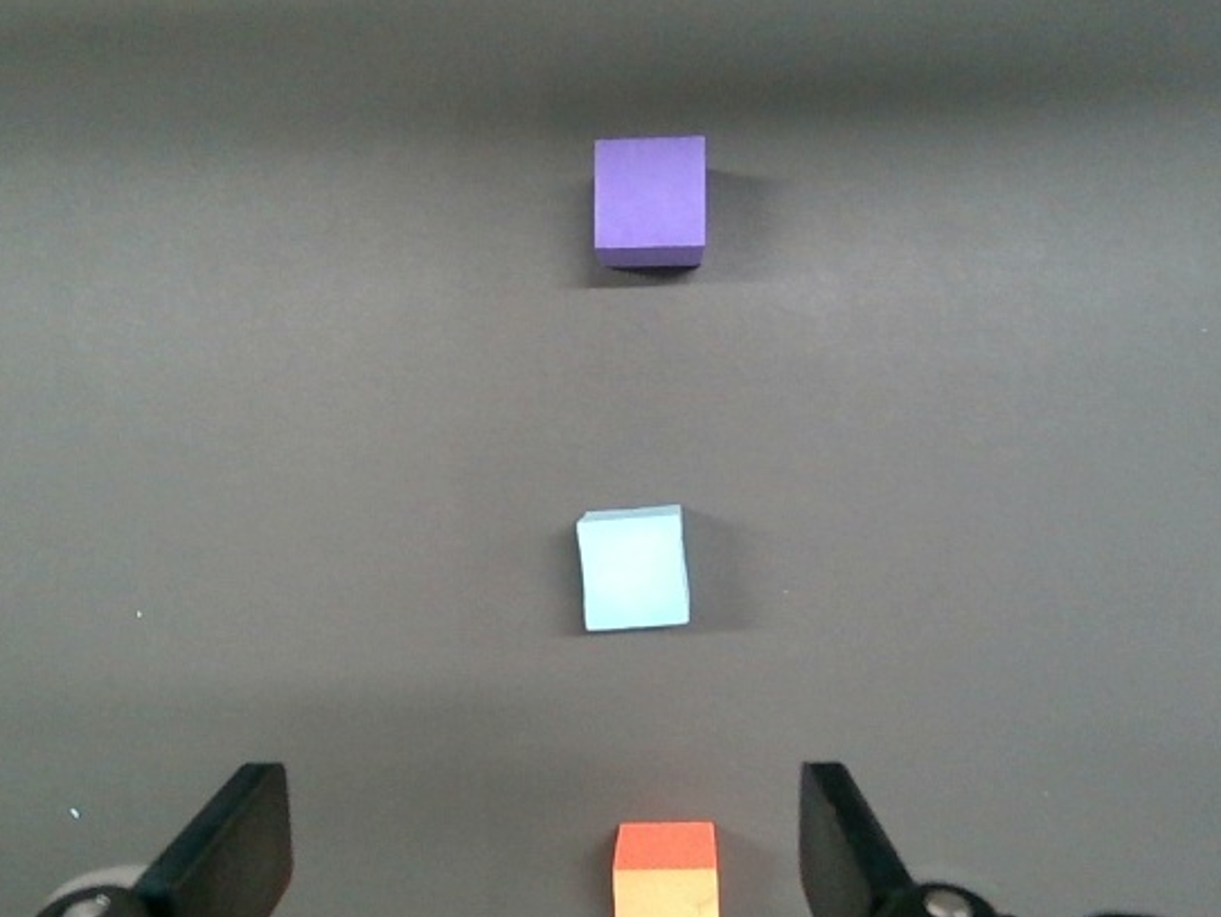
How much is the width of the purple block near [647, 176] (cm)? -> 6.0 centimetres.
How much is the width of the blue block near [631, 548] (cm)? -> 6.0 centimetres.
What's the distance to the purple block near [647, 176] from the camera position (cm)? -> 48.1 centimetres.
